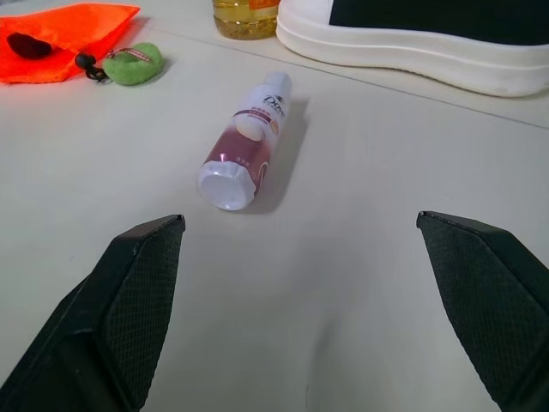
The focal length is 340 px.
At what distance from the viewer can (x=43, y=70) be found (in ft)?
1.170

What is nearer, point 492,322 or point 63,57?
point 492,322

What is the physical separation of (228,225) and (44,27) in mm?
338

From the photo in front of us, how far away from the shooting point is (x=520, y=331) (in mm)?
61

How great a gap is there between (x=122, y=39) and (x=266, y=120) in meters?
0.324

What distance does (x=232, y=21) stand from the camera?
16.03 inches

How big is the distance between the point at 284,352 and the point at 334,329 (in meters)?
0.024

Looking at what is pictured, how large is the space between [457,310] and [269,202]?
0.483ft

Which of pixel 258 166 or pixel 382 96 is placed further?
pixel 382 96

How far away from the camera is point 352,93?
310mm

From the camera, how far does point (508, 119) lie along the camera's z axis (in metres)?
0.262

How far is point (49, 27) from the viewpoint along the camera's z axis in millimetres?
371

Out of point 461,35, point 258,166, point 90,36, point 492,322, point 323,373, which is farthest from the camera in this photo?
point 90,36

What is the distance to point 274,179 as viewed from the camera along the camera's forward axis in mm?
232

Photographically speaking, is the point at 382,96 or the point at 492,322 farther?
the point at 382,96

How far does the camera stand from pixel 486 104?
0.279 metres

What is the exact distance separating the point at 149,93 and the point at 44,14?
19.1 cm

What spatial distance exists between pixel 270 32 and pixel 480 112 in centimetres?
26.3

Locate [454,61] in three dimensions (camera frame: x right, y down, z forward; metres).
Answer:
(0.160, -0.125, 0.293)

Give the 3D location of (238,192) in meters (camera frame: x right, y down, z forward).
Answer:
(-0.019, -0.008, 0.205)

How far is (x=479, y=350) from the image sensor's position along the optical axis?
0.072 m

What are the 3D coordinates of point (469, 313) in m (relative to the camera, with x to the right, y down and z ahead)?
(0.045, 0.024, 0.076)

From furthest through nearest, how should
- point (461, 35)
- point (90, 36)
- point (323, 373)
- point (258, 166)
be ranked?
point (90, 36)
point (461, 35)
point (258, 166)
point (323, 373)
